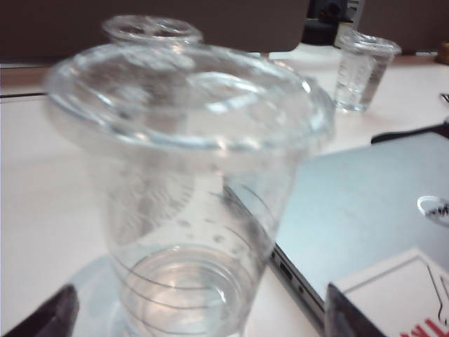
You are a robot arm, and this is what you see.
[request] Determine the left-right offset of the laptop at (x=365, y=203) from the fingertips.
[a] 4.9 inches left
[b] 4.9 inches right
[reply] [b]
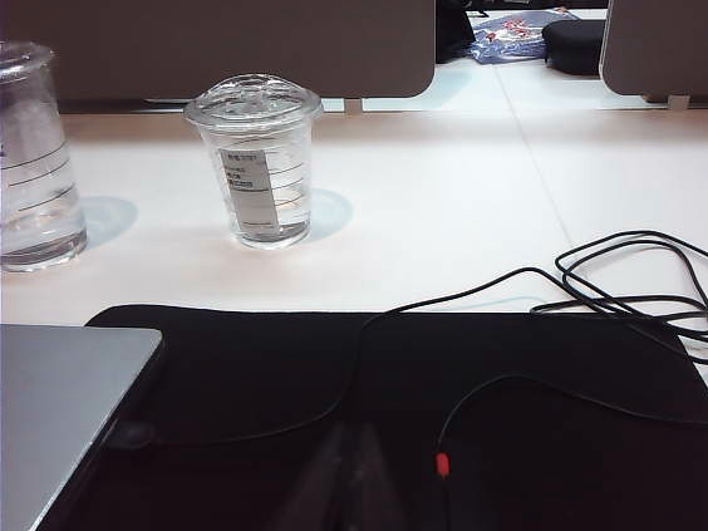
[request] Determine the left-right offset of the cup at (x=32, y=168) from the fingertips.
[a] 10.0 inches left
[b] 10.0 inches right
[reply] [a]
